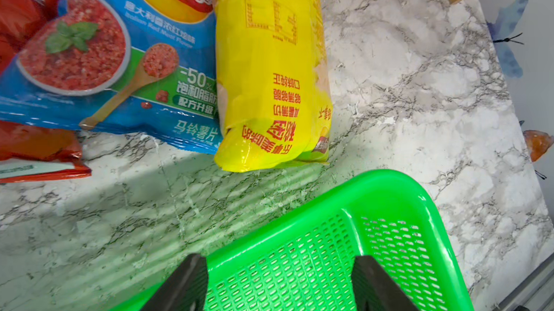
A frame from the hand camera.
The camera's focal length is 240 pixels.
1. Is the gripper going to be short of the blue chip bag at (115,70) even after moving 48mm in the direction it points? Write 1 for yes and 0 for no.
1
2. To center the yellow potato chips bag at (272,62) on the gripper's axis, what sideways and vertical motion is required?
left: 5mm, up: 48mm
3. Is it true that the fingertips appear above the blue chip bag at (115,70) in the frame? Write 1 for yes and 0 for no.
0
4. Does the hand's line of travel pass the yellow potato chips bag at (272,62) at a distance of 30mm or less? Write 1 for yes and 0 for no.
0
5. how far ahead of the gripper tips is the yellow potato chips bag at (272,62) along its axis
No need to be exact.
122mm
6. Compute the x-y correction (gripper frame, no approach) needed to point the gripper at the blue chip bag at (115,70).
left: 115mm, up: 47mm
